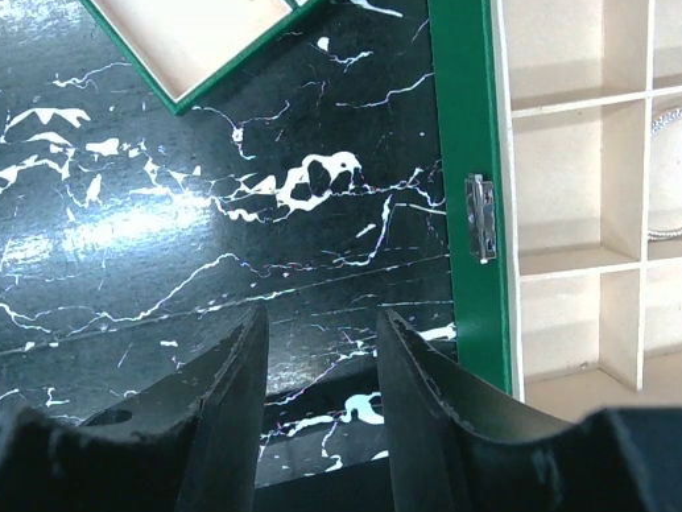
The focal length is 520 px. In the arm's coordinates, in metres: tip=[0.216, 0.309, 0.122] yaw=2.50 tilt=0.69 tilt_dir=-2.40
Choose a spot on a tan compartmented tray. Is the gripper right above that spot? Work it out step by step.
Tan compartmented tray: at (619, 23)
Spot straight below the gripper: (289, 249)
Error right in the picture ≈ 0.155 m
Error up in the picture ≈ 0.106 m
Picture right, in the arm's axes = (cos(yaw), sin(yaw)) = (cos(2.50), sin(2.50)) = (-0.801, 0.598)
Picture up, in the arm's axes = (-sin(yaw), cos(yaw)) = (-0.598, -0.801)
Move = error right × picture right + error up × picture up = 0.155 × (-0.801, 0.598) + 0.106 × (-0.598, -0.801) = (-0.188, 0.008) m
Target = tip + move = (0.216, 0.309) + (-0.188, 0.008) = (0.028, 0.317) m
Distance to move = √((-0.188)² + 0.008²) = 0.188 m
Lined up (within 0.02 m)? 0.188 ≥ 0.02, so no
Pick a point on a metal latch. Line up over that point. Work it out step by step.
Metal latch: at (478, 190)
Spot straight below the gripper: (289, 249)
Error right in the picture ≈ 0.072 m
Error up in the picture ≈ 0.031 m
Picture right, in the arm's axes = (cos(yaw), sin(yaw)) = (cos(2.50), sin(2.50)) = (-0.801, 0.598)
Picture up, in the arm's axes = (-sin(yaw), cos(yaw)) = (-0.598, -0.801)
Move = error right × picture right + error up × picture up = 0.072 × (-0.801, 0.598) + 0.031 × (-0.598, -0.801) = (-0.076, 0.018) m
Target = tip + move = (0.216, 0.309) + (-0.076, 0.018) = (0.140, 0.327) m
Distance to move = √((-0.076)² + 0.018²) = 0.078 m
Lined up to begin with (within 0.02 m)? 0.078 ≥ 0.02, so no
